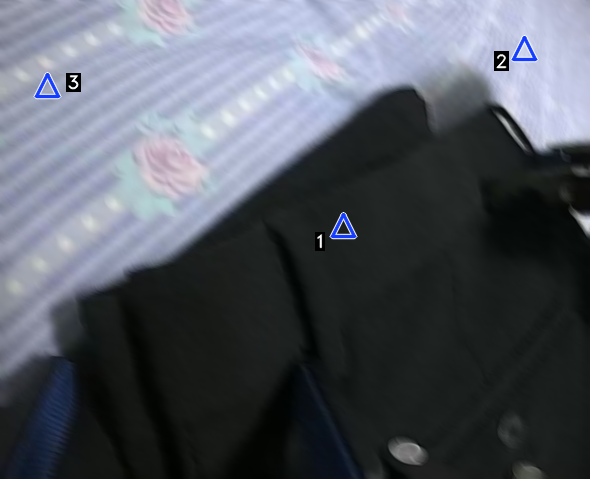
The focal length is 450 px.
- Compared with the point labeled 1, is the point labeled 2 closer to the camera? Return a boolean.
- false
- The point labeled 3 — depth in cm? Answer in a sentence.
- The point labeled 3 is at a depth of 11.3 cm.
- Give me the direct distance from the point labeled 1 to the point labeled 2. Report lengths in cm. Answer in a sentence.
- Measured in 3D, the distance from the point labeled 1 to the point labeled 2 is 37.2 cm.
